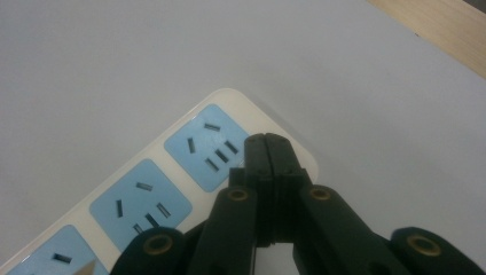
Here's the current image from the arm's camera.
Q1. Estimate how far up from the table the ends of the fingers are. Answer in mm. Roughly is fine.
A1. about 40 mm

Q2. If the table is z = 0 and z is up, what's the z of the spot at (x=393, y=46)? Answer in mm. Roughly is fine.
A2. about 0 mm

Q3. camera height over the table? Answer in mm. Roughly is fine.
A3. about 147 mm

